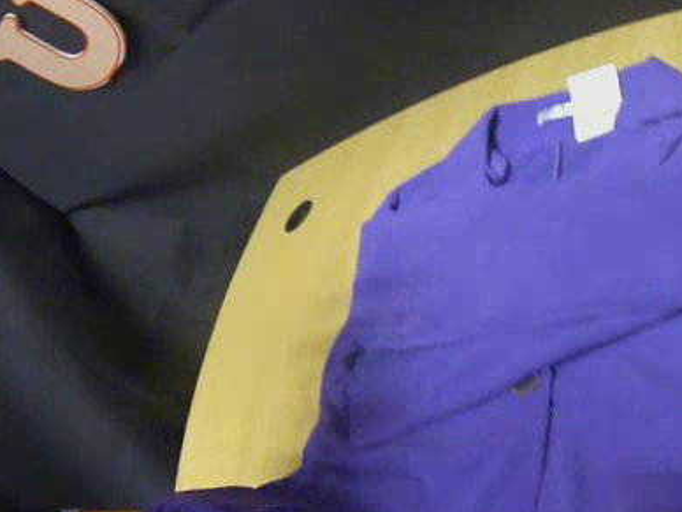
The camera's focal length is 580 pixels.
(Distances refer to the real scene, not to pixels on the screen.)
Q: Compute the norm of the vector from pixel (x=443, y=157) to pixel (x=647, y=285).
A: Between pixel (x=443, y=157) and pixel (x=647, y=285), the distance is 34.6 cm.
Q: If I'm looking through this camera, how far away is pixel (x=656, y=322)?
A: The z-distance from the camera to pixel (x=656, y=322) is 26.5 cm.
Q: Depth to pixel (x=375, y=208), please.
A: In camera coordinates, pixel (x=375, y=208) has a depth of 62.7 cm.
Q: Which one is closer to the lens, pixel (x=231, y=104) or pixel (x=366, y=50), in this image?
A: In the comparison between pixel (x=231, y=104) and pixel (x=366, y=50), the closer to the camera is pixel (x=366, y=50).
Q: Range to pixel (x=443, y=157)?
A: Looking through the camera, pixel (x=443, y=157) is about 59.2 cm away.
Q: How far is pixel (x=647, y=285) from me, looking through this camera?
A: In camera coordinates, pixel (x=647, y=285) has a depth of 28.0 cm.
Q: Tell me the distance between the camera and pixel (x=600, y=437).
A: From the look of it, pixel (x=600, y=437) is 25.7 cm from the camera.
